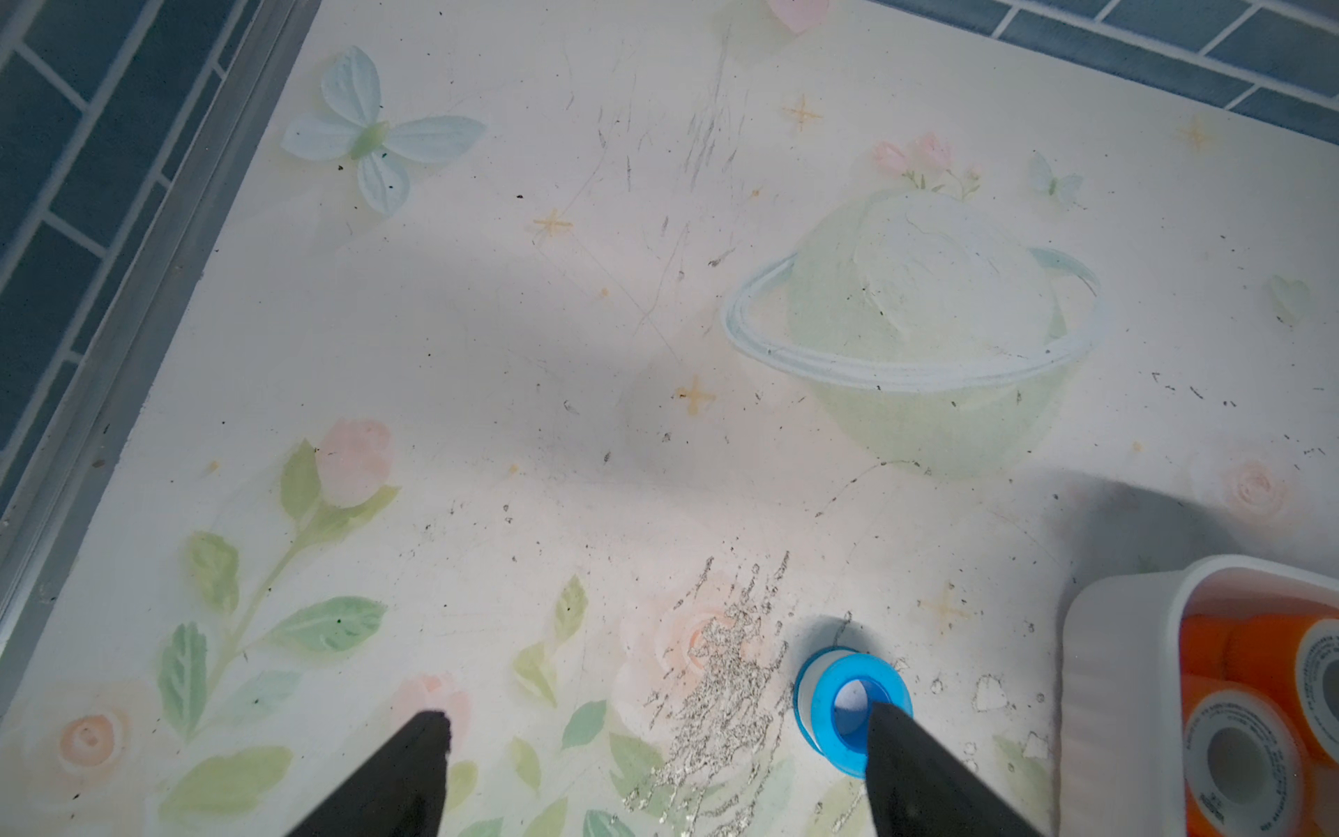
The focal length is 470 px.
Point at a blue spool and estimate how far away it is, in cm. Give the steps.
Position in the image: (844, 672)
Opposite edges: (814, 747), (880, 659)
Size in the image = sqrt((880 - 814)^2 + (747 - 659)^2) = 110 px
Physical size ≈ 5.3 cm
Distance from the camera = focal length * physical size / size in the image = 470 * 5.3 / 110 = 22.6 cm
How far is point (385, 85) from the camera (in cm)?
30.7
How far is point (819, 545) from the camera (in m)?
0.27
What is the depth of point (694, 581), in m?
0.26
